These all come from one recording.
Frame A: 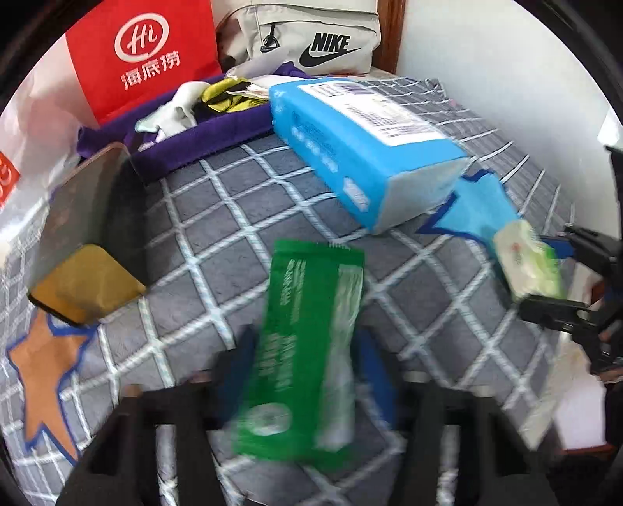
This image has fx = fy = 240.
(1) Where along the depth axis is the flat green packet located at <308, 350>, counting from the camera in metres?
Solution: ~0.110 m.
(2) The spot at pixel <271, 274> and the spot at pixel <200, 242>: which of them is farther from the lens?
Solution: The spot at pixel <200, 242>.
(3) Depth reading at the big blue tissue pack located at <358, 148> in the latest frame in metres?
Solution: ~0.119 m.
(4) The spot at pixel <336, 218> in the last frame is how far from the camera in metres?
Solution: ~0.163 m.
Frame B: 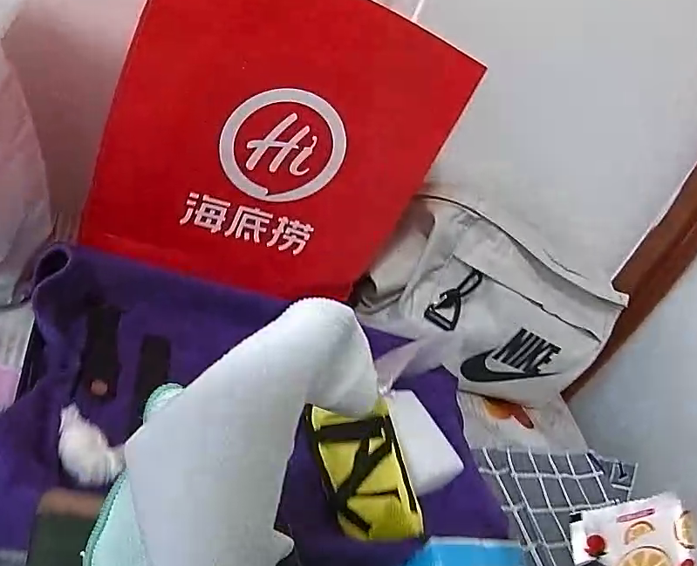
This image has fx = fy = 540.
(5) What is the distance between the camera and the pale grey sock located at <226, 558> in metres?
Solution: ~0.084 m.
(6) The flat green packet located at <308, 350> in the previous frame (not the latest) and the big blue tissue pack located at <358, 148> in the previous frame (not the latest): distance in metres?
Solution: ~0.110 m.
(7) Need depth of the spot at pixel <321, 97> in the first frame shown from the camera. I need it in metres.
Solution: ~0.149 m.
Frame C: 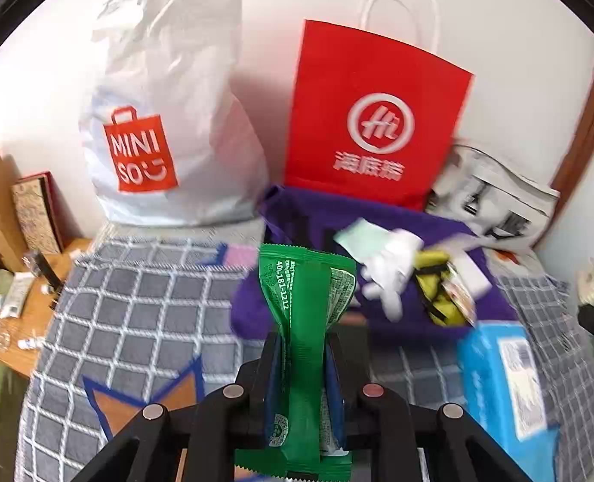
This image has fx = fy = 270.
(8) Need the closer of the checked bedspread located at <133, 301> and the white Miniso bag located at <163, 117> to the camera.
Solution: The white Miniso bag.
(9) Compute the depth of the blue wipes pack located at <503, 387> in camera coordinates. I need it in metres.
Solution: ~0.168 m.
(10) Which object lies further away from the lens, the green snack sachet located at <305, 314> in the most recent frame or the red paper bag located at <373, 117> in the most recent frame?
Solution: The red paper bag.
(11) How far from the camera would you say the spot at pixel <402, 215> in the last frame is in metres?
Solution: ~0.389 m.
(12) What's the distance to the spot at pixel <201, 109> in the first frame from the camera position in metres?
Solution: ~0.221 m.
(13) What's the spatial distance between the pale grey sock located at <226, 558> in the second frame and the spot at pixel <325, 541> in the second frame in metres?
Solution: ~0.208 m.
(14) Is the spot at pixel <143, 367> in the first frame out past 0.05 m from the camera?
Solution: Yes.
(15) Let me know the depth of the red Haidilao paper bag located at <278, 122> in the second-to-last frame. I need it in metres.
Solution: ~0.344 m.
